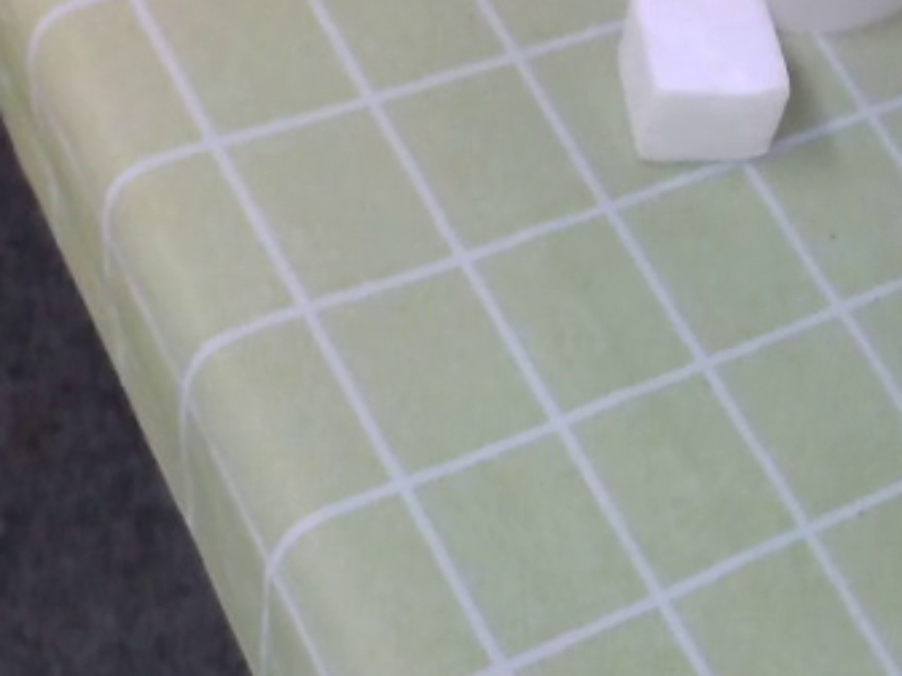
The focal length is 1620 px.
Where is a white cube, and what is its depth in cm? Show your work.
Pixel: (707, 73)
Opposite edges: (621, 73), (787, 73)
Apparent size = 787 - 621 = 166 px
Actual size: about 4.0 cm
Distance = focal length * actual size / apparent size = 1620 * 4.0 / 166 = 39.0 cm
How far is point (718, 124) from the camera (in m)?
0.389
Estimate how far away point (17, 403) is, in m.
0.889
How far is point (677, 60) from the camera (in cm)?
37.9
